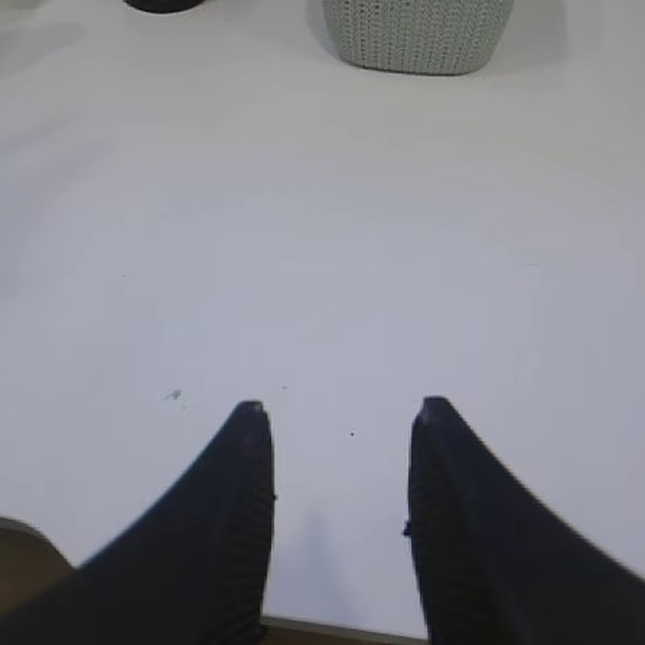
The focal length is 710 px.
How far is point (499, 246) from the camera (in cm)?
43.6
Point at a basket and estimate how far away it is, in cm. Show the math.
Position in the image: (439, 28)
Edges: (325, 13), (508, 13)
Size in pixels = 508 − 325 = 183 px
Real size ≈ 13.2 cm
Distance from the camera = focal length × real size / size in pixels = 710 × 13.2 / 183 = 51.2 cm
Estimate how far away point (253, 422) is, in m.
0.106
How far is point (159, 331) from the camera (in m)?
0.393
